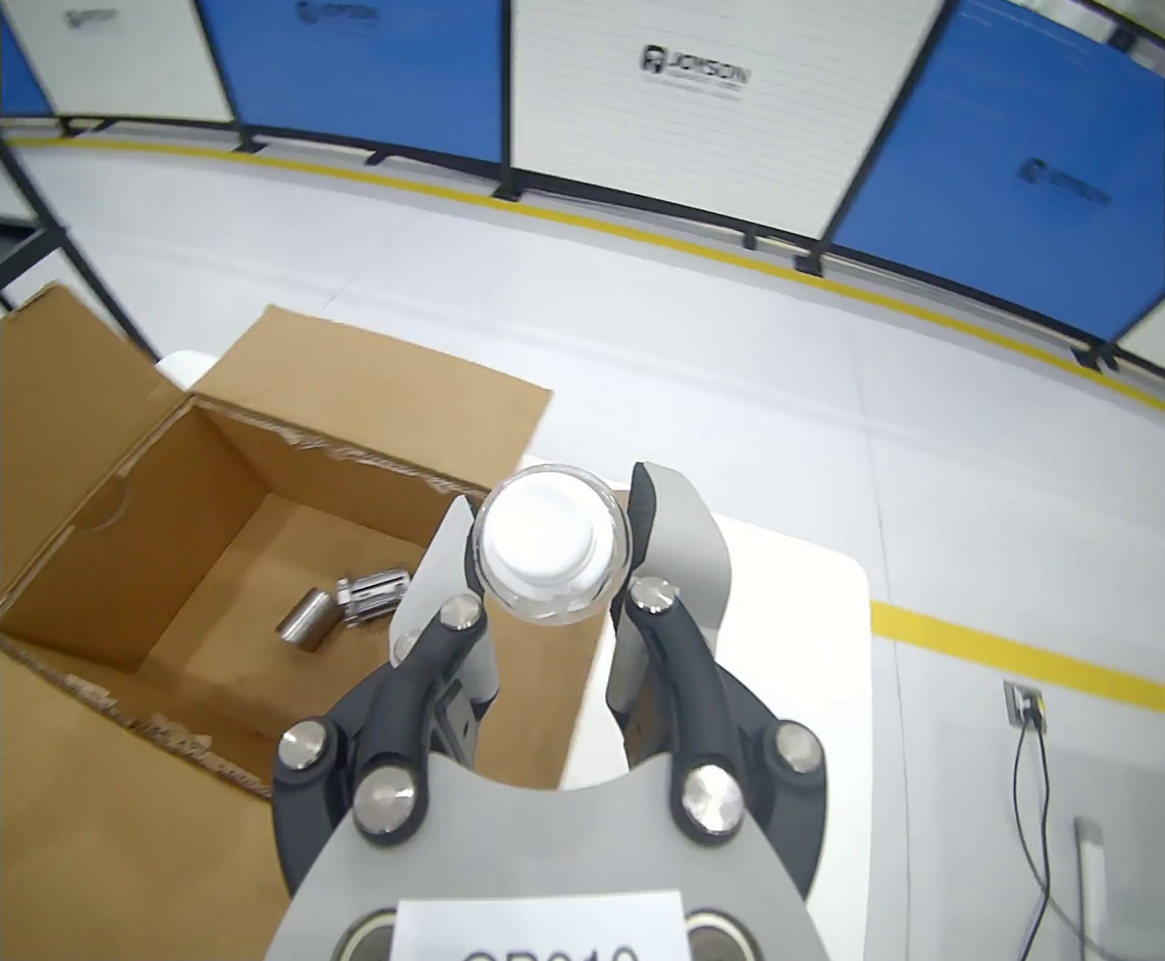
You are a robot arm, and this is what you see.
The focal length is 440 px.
What is the depth of the white cap at <548, 545> relative to the cylinder at <304, 619>, as seen from the camera: farther or closer?
=> closer
Which way across the photo must the white cap at <548, 545> be dragged so that it reaches the cylinder at <304, 619>? Answer right or left.
=> left
is a 19 mm opening between the fingers wide enough for the white cap at <548, 545>? Yes or no?
=> no
